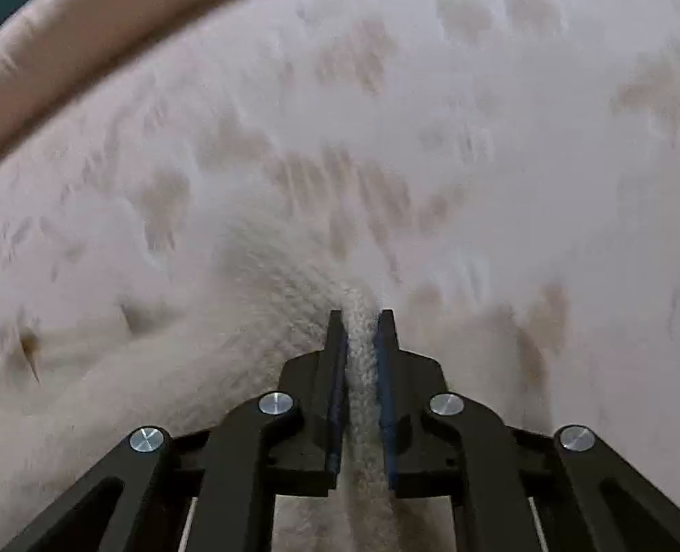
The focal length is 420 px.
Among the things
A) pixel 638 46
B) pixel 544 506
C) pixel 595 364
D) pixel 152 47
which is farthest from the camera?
pixel 152 47

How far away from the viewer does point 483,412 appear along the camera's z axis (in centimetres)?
8.0

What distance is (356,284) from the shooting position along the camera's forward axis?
19.4cm

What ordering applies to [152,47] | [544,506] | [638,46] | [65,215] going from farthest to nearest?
[152,47] → [65,215] → [638,46] → [544,506]

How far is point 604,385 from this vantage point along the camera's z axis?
0.132 meters

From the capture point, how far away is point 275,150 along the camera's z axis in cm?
26.4

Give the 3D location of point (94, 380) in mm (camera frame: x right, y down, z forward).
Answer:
(-143, 66, 213)

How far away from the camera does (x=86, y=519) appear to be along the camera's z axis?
56mm

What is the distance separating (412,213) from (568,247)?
0.251 ft

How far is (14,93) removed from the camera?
545 mm

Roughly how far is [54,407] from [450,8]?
414mm

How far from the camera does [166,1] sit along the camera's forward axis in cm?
51.2

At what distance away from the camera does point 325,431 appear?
8.0 cm

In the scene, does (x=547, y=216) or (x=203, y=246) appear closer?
(x=547, y=216)

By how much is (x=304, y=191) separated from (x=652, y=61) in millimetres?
238

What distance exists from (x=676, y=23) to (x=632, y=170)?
167mm

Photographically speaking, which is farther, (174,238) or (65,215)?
(65,215)

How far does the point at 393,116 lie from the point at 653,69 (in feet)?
0.572

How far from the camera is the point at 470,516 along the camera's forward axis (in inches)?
2.24

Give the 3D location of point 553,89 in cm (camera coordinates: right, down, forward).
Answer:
(12.5, -10.6, 20.6)

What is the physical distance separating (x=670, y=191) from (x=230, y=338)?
221 mm

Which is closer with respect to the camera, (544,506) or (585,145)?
(544,506)

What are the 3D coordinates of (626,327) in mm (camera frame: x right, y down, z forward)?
(110, 24, 137)
